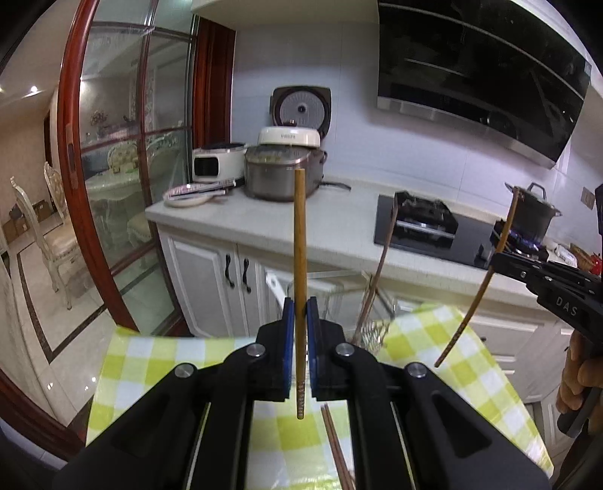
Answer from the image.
slim round wooden chopstick pixel: (299,241)
pixel of the white stone counter: (351,211)
depth of the surface at (399,358): 0.38 meters
viewer distance to the surface at (345,194): 0.91 meters
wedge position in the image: no wedge in this image
closer to camera (the surface at (170,137) vs the glossy yellow-checked table seen at (425,335)): the glossy yellow-checked table seen at (425,335)
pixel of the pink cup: not in the image
steel rice cooker pixel: (284,177)
